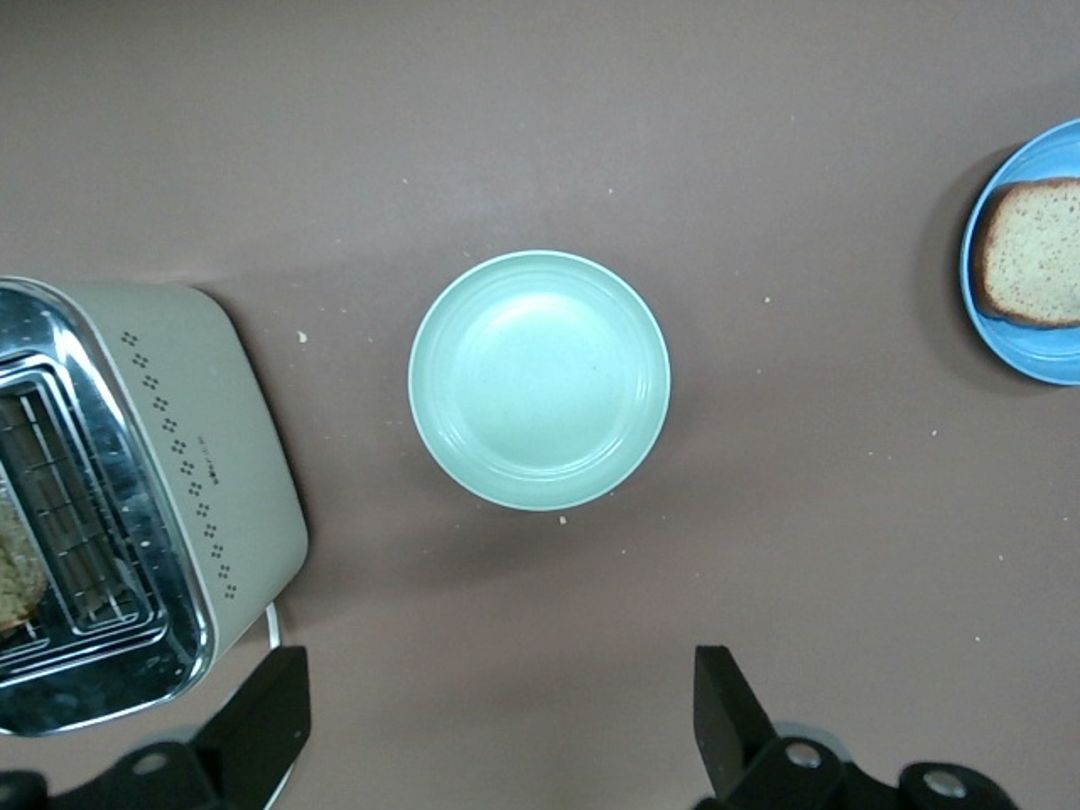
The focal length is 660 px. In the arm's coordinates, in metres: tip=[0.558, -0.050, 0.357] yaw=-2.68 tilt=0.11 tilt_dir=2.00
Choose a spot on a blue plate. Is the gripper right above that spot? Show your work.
Blue plate: pixel (537, 363)
Where the gripper would land: (533, 402)
Gap right in the picture ~ 0.003 m
Gap up in the picture ~ 0.031 m
Picture right, in the arm's axes = (cos(yaw), sin(yaw)) = (cos(-2.68), sin(-2.68)) = (-0.895, -0.445)
Picture up, in the arm's axes = (-sin(yaw), cos(yaw)) = (0.445, -0.895)
Move = gap right * picture right + gap up * picture up = 0.003 * (-0.895, -0.445) + 0.031 * (0.445, -0.895) = (0.011, -0.029) m
Goal = tip + move = (0.558, -0.050) + (0.011, -0.029) = (0.569, -0.079) m
Length of the move = sqrt(0.011**2 + (-0.029)**2) = 0.031 m
Lined up (within 0.02 m)? 0.031 >= 0.02, so no
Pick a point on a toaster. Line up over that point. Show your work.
Toaster: pixel (152, 505)
Where the gripper would land: (533, 402)
Gap right in the picture ~ -0.202 m
Gap up in the picture ~ -0.019 m
Picture right, in the arm's axes = (cos(yaw), sin(yaw)) = (cos(-2.68), sin(-2.68)) = (-0.895, -0.445)
Picture up, in the arm's axes = (-sin(yaw), cos(yaw)) = (0.445, -0.895)
Move = gap right * picture right + gap up * picture up = -0.202 * (-0.895, -0.445) + (-0.019) * (0.445, -0.895) = (0.172, 0.107) m
Goal = tip + move = (0.558, -0.050) + (0.172, 0.107) = (0.730, 0.057) m
Length of the move = sqrt(0.172**2 + 0.107**2) = 0.203 m
Lined up before moving (within 0.02 m)? 0.203 >= 0.02, so no
